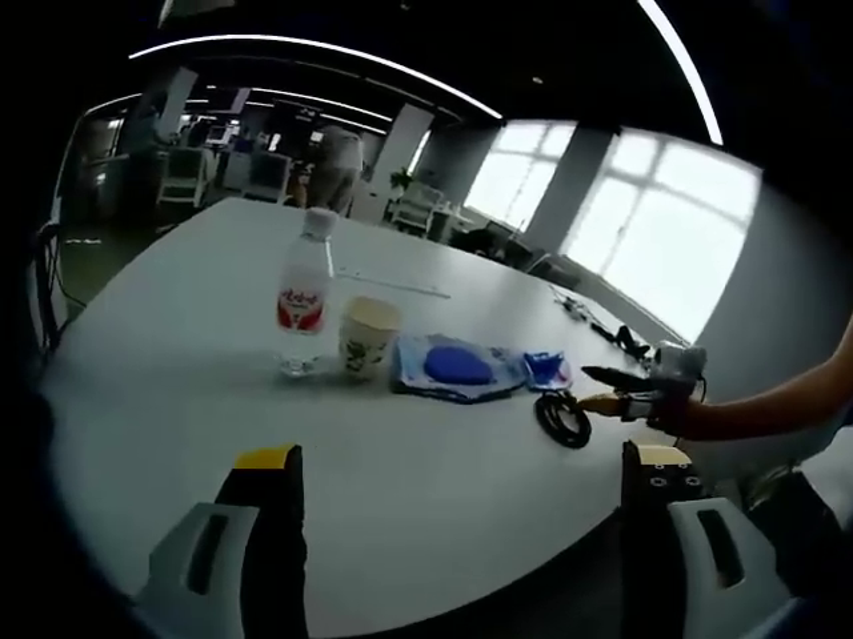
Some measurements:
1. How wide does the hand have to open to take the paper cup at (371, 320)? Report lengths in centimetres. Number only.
5.9
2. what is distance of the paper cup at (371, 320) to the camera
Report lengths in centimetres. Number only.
29.0
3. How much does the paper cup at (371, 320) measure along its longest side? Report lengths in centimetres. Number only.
9.4
